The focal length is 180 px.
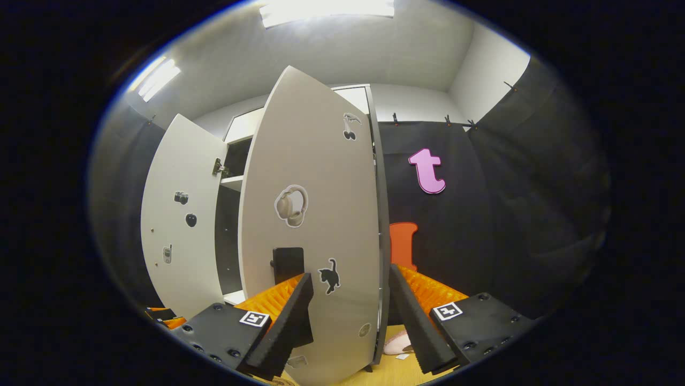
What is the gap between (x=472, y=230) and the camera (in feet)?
2.214

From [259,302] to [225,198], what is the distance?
0.518 m

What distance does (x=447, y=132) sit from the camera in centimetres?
84.6

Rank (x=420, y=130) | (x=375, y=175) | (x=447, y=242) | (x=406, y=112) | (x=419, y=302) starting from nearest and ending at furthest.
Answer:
(x=419, y=302) → (x=375, y=175) → (x=447, y=242) → (x=420, y=130) → (x=406, y=112)

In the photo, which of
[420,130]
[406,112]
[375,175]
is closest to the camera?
[375,175]

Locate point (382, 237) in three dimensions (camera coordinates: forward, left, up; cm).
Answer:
(30.5, -7.4, -8.5)

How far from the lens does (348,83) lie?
5.693 ft

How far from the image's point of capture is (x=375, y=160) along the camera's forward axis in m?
0.344

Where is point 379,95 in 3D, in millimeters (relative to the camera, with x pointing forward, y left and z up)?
(1536, -398, 1254)

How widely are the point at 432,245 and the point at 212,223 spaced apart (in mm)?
886

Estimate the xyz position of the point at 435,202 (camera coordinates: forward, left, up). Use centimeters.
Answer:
(74.9, -44.8, -3.1)

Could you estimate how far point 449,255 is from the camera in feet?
2.208

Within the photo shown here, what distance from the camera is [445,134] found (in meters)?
0.841

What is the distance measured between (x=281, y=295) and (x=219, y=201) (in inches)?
19.55

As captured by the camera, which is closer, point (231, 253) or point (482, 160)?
point (231, 253)

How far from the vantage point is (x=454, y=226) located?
702 millimetres

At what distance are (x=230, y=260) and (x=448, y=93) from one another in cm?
269.4

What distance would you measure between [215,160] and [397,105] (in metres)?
1.696

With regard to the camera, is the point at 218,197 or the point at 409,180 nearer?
the point at 218,197

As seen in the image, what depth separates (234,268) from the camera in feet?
1.563

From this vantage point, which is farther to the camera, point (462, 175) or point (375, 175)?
point (462, 175)

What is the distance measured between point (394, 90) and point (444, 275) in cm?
202.5

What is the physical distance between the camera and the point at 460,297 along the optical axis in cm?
7.0
